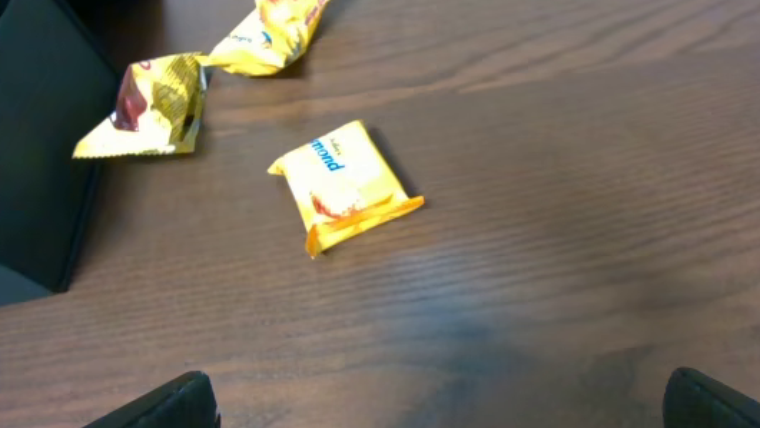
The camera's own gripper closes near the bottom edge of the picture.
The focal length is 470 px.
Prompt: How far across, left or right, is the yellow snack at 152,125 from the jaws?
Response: 15.9 centimetres to the left

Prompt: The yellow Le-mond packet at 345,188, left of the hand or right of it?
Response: left

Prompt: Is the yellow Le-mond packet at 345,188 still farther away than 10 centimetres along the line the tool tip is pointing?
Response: yes

